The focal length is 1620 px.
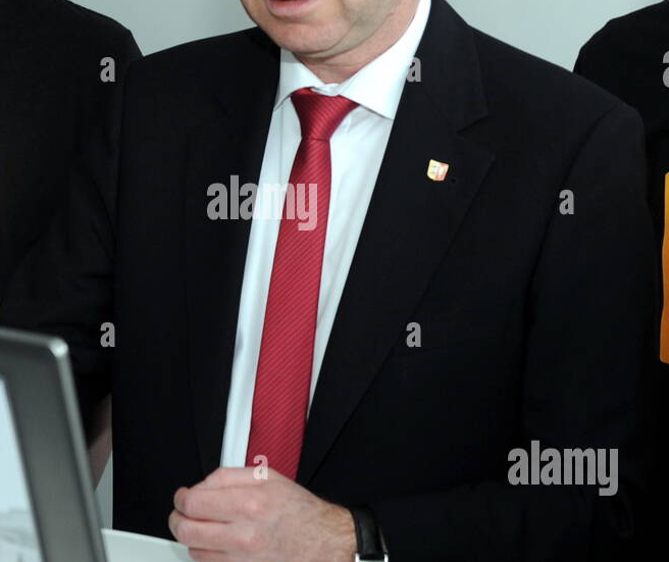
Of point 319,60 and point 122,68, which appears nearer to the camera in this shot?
point 319,60

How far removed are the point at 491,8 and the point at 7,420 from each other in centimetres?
219

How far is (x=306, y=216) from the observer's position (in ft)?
6.52

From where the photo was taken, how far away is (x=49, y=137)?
2423mm

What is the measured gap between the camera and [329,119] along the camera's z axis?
79.1 inches

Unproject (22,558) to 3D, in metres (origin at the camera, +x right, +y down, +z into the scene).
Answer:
(-0.24, 0.21, 1.23)

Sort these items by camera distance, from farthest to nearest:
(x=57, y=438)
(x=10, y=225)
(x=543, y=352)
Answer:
1. (x=10, y=225)
2. (x=543, y=352)
3. (x=57, y=438)

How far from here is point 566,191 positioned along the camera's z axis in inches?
76.5

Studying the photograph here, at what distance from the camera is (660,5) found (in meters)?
2.49

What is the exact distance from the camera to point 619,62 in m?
2.47

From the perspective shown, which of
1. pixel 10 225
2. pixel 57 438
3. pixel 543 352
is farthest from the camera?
pixel 10 225

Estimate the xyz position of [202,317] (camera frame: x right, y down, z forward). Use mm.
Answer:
(-164, 46, 2008)

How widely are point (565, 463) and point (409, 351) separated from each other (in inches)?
8.8

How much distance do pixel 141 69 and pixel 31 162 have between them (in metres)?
0.30

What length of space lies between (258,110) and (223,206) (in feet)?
0.48

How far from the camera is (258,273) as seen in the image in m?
2.03

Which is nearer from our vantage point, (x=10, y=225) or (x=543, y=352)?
(x=543, y=352)

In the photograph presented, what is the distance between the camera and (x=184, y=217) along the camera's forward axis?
2072 mm

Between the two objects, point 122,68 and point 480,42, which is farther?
point 122,68

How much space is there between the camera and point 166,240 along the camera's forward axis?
207 cm

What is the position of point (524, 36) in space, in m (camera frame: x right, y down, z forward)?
(0.37, -0.48, 3.19)

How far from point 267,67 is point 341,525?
2.23 feet

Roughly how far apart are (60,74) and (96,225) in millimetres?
427
